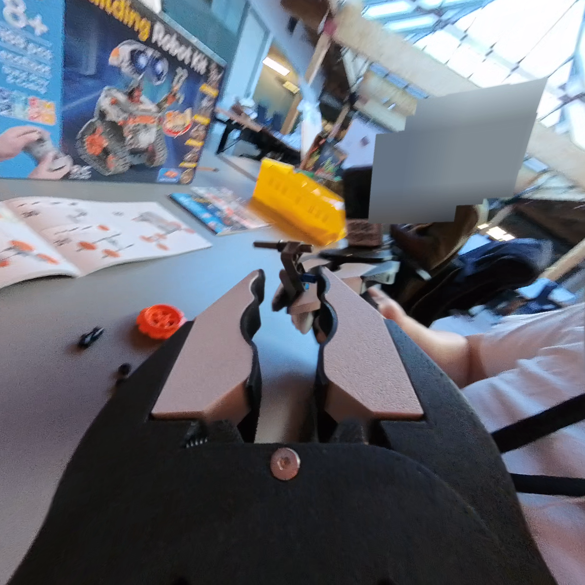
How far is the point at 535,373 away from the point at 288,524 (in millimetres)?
328

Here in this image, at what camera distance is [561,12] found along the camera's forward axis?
13.936ft

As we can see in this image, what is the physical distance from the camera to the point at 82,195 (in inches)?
12.85

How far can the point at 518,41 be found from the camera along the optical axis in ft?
15.168

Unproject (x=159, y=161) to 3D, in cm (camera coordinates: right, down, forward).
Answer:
(-23.6, -23.2, 43.7)

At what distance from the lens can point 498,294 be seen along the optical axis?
115.8 cm

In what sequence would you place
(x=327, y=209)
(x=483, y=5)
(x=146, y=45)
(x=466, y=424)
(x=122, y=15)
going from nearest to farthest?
1. (x=466, y=424)
2. (x=122, y=15)
3. (x=146, y=45)
4. (x=327, y=209)
5. (x=483, y=5)

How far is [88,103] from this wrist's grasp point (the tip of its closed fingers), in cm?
36.1

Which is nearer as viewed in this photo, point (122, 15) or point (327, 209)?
point (122, 15)

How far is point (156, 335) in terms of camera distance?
21.0 cm

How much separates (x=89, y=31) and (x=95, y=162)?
0.464ft

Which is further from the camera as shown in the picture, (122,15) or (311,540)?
(122,15)

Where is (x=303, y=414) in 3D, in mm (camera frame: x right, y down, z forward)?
(11, 116, 234)

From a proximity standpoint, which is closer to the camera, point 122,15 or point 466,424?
point 466,424

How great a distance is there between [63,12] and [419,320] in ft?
4.612

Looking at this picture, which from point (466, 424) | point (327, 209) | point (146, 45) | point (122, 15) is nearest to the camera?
point (466, 424)

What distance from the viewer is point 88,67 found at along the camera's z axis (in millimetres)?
280

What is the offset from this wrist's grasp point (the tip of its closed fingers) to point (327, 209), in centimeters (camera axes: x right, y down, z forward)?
(9.1, -20.5, 49.2)

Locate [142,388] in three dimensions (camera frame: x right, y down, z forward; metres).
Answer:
(-0.042, 0.027, 0.069)

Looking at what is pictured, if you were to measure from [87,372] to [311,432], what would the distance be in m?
0.175

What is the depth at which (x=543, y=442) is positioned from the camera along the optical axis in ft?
0.657

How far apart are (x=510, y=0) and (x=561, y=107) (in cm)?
211.6

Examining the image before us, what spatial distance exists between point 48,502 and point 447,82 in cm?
712.4

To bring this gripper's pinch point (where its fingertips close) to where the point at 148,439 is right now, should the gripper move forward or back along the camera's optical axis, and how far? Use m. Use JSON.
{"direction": "back", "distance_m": 0.095}

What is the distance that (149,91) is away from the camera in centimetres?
35.0

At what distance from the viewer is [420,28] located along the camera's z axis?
4.988 metres

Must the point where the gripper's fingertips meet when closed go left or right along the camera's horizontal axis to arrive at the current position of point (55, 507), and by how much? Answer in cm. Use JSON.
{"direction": "left", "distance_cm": 4.6}
